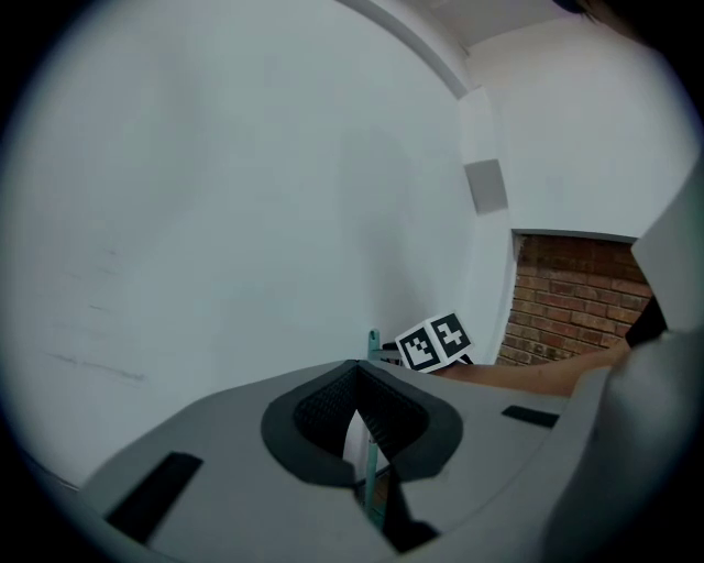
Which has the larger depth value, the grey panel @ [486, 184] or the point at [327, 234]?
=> grey panel @ [486, 184]
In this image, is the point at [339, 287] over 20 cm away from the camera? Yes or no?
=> Yes
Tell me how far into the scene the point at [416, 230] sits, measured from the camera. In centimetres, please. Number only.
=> 40.0
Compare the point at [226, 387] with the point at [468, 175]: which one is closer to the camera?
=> point at [226, 387]
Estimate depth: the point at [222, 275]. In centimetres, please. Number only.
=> 20.4
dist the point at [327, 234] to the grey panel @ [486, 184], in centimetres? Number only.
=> 67.9
